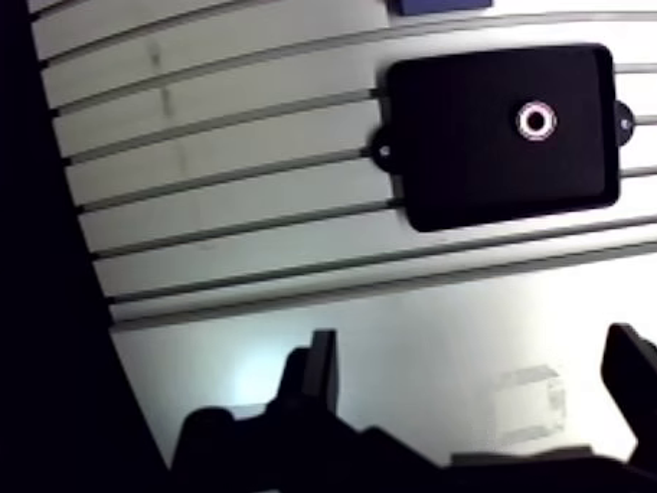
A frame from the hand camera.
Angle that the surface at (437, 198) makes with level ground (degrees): 3
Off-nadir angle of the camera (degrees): 18
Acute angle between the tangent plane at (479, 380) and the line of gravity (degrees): 90
